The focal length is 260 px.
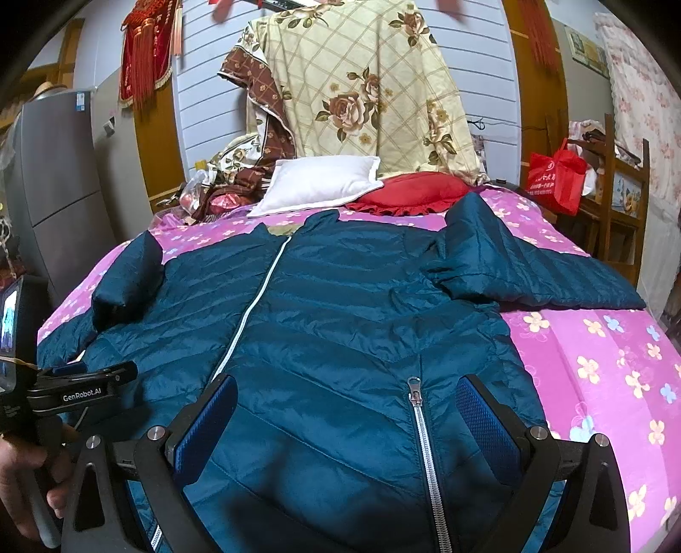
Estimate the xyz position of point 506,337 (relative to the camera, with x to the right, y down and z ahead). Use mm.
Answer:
(160, 34, 218)

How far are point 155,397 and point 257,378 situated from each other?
0.109 m

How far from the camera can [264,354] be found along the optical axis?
23.3 cm

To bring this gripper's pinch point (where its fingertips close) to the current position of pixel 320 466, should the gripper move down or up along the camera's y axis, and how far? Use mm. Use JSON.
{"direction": "down", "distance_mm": 66}

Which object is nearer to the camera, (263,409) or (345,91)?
(263,409)

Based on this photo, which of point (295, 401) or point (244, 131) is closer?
point (295, 401)

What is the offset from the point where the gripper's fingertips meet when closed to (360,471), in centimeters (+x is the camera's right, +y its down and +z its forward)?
(1.0, 6.8, 0.8)

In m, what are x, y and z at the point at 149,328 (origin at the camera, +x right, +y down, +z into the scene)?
(-0.266, 0.036, 0.291)

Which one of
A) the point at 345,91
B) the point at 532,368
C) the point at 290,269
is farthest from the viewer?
the point at 345,91

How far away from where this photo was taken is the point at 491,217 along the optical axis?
330 mm

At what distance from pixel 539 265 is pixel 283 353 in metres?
0.374

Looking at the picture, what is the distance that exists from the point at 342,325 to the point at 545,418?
205 millimetres

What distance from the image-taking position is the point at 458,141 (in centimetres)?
74.5

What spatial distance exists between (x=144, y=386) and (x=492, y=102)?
1.511 metres

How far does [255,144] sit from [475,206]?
98.9 centimetres

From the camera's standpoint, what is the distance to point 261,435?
0.160 meters

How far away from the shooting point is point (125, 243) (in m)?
0.686

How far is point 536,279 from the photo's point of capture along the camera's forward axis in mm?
281

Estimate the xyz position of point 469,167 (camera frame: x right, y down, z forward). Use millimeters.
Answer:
(450, -478, 764)

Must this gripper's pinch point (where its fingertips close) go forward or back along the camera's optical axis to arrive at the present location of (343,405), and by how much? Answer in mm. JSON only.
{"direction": "forward", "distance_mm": 52}

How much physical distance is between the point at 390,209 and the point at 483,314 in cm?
47.6

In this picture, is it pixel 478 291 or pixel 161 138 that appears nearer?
pixel 478 291

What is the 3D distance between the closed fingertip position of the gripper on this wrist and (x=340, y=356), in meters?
0.092

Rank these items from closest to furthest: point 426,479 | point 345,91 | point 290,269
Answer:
1. point 426,479
2. point 290,269
3. point 345,91

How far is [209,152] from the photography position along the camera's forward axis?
1087 mm

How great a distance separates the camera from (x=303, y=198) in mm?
761

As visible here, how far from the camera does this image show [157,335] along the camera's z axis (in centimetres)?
26.8
